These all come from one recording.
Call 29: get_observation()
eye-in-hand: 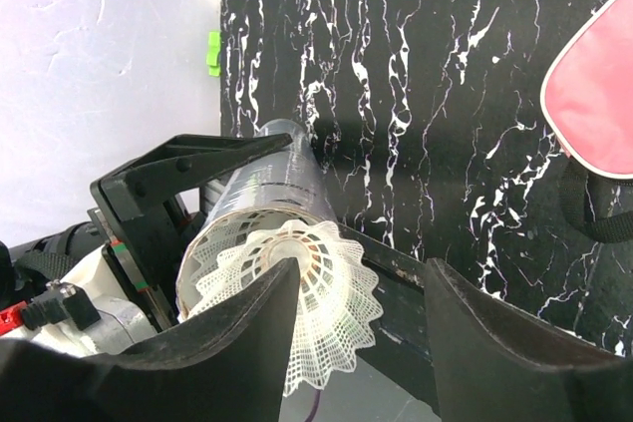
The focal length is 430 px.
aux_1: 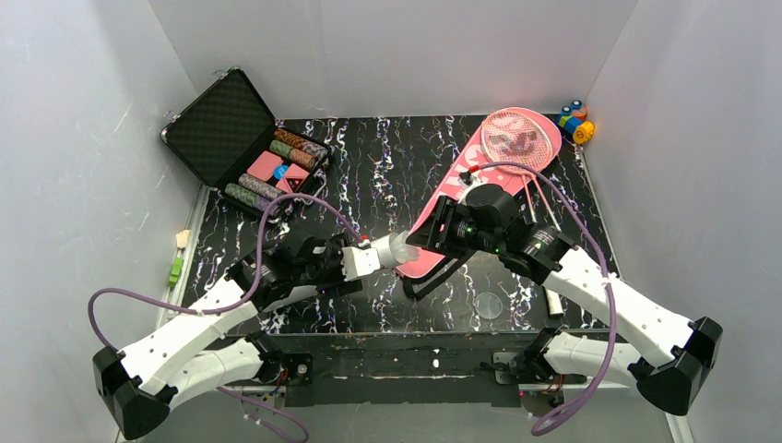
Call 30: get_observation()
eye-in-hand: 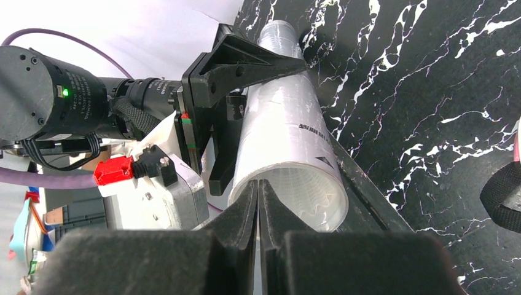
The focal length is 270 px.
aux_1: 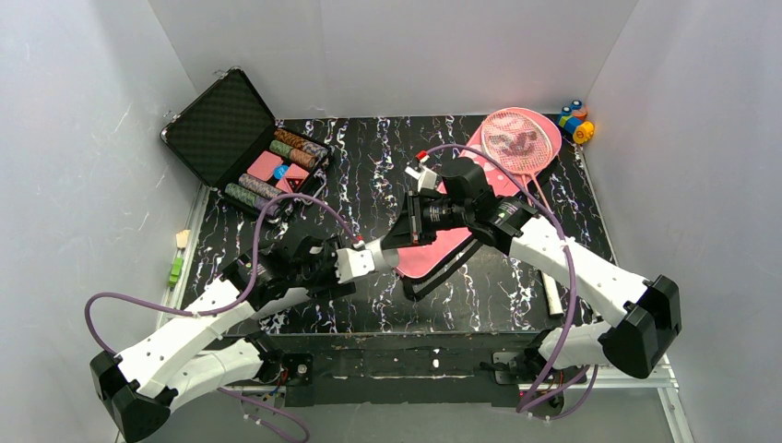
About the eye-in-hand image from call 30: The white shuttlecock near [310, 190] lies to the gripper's right.
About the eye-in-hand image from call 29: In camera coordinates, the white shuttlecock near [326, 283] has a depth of 17.4 centimetres.
